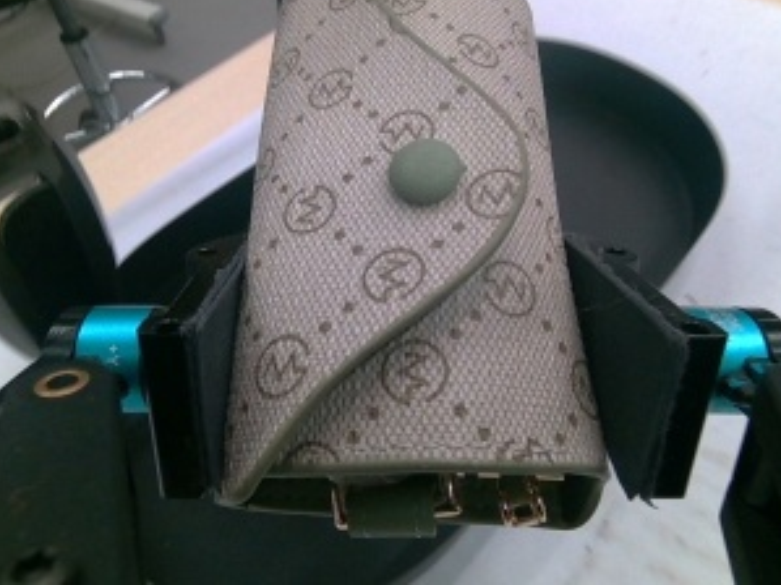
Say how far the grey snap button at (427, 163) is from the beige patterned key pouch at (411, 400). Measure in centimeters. As the crow flies, the grey snap button at (427, 163) to the beige patterned key pouch at (411, 400) is 3.5 cm.
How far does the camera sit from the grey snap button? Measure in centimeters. The estimated depth of the grey snap button from the camera is 8.5 cm.
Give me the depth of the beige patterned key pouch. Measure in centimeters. The photo places the beige patterned key pouch at a depth of 7.6 cm.
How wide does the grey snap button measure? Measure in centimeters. The breadth of the grey snap button is about 1.0 cm.
